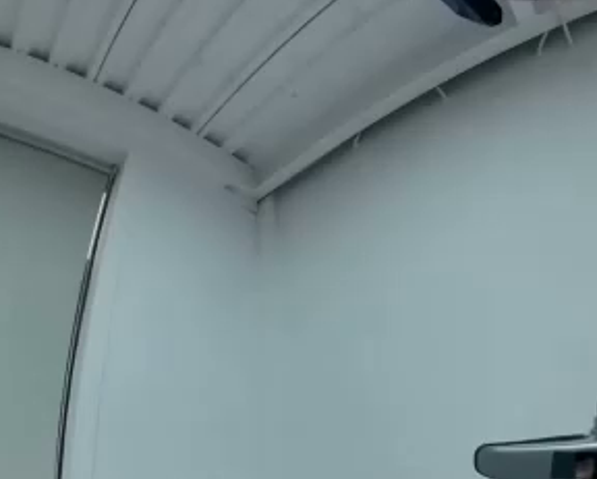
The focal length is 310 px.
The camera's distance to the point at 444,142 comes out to 1.69 meters.
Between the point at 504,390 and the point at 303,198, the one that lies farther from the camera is the point at 303,198.
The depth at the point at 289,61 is 1.78 meters.
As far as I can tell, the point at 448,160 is 1.63 meters from the camera.
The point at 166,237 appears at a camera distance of 1.69 meters.
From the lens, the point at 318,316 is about 1.70 meters away.
